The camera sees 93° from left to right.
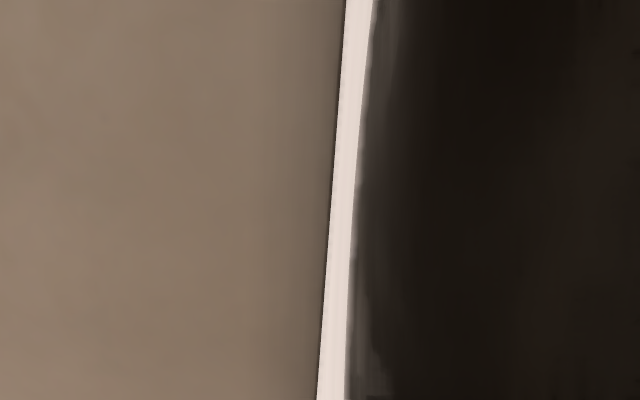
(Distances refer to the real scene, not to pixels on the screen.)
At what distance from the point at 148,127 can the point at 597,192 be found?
19.1cm

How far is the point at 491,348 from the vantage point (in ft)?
0.582

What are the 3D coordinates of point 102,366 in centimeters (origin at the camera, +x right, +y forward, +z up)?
(-12.4, 17.2, -9.5)

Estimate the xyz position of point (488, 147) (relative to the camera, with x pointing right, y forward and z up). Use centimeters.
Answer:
(11.0, 19.7, 3.4)

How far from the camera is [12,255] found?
0.160m

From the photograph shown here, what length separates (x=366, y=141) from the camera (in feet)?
2.969

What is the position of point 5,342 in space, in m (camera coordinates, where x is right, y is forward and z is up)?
(-0.178, 0.172, -0.081)

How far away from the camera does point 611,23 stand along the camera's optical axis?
114 millimetres

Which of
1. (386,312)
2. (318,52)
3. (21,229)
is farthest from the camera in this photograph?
(386,312)

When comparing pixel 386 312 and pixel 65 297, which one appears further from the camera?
pixel 386 312

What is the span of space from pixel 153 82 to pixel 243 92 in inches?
1.64

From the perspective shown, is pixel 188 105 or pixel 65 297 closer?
pixel 188 105

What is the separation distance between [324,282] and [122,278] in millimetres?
107

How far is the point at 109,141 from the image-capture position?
14.5 centimetres

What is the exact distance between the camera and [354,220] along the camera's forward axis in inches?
43.66

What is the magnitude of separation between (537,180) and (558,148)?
0.018 m

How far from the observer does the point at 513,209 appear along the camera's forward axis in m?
0.166

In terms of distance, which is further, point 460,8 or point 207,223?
point 460,8

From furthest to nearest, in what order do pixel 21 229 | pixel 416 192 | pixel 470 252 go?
pixel 416 192 → pixel 470 252 → pixel 21 229

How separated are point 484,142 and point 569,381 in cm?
13.8

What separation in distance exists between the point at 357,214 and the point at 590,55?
2.950 ft

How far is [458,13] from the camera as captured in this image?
26.4 cm

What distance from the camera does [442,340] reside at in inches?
9.77
